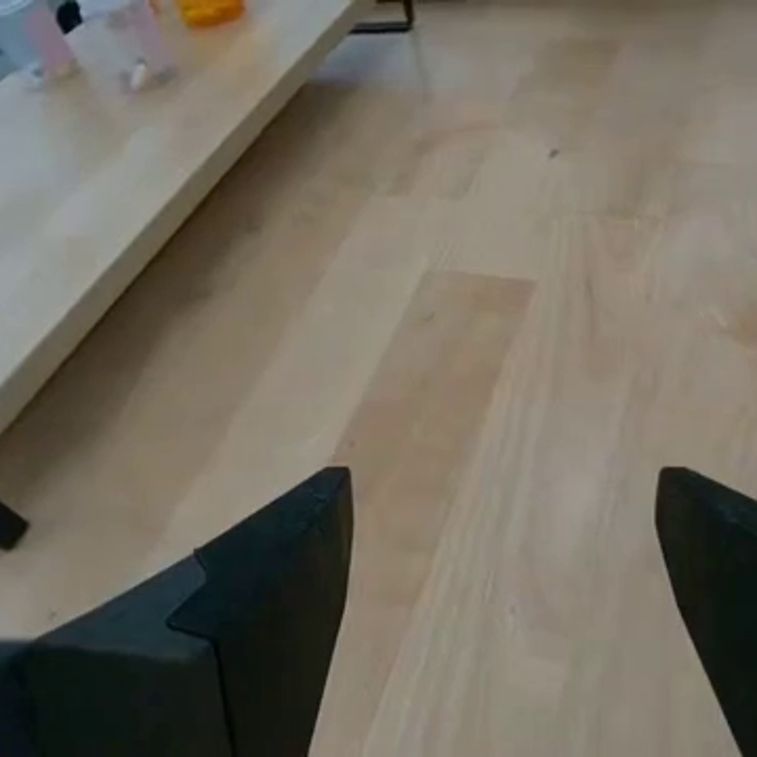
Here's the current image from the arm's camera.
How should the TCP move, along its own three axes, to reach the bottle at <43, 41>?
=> 23.1 centimeters left, 10.8 centimeters up and 31.9 centimeters forward
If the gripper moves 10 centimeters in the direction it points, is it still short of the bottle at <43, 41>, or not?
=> Yep
